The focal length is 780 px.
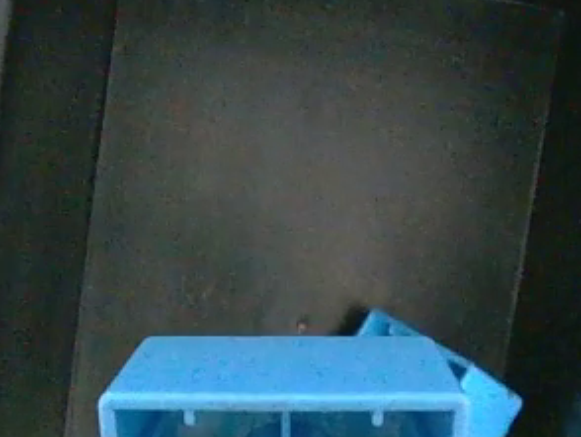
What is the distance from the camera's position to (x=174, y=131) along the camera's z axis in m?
0.171

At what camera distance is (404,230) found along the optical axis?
0.575ft

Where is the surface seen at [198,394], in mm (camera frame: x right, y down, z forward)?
(-8, 15, 66)

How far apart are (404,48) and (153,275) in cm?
7.4

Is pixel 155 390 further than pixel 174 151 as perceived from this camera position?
No

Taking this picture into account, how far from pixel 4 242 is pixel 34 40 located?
0.028 metres

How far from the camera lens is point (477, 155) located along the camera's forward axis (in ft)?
0.583

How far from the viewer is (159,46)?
6.74 inches

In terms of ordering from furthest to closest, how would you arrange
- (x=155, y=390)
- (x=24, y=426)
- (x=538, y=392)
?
(x=538, y=392) > (x=24, y=426) > (x=155, y=390)

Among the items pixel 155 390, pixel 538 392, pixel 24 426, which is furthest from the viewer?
pixel 538 392

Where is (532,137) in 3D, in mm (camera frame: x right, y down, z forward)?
(55, -18, 179)

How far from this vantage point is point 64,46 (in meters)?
0.127

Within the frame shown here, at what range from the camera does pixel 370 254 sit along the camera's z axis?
174mm

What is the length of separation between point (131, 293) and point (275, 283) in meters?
0.032

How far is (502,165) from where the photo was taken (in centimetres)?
17.8

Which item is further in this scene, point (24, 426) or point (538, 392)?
point (538, 392)

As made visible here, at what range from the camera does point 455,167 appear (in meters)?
0.177

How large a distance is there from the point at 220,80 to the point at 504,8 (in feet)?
0.214

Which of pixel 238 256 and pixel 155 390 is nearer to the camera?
pixel 155 390

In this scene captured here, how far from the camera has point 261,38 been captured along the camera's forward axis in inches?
6.84

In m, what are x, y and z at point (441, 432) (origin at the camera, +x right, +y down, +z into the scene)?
(0.014, 0.019, 0.068)

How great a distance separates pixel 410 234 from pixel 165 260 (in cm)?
5.5
